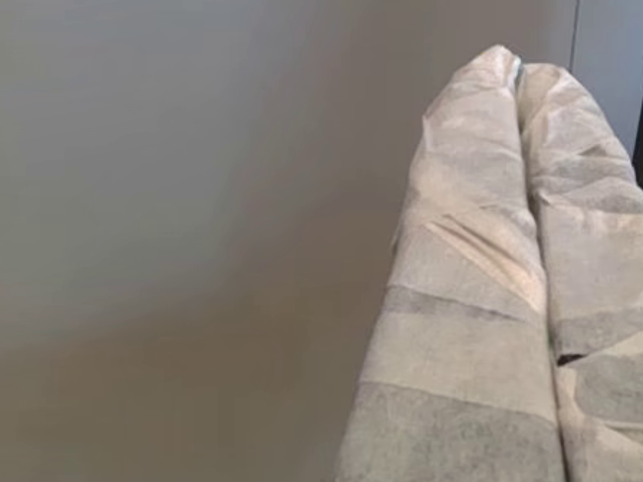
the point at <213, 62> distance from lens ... 17.9 inches
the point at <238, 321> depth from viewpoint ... 23.2 inches
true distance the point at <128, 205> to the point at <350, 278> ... 6.5 inches
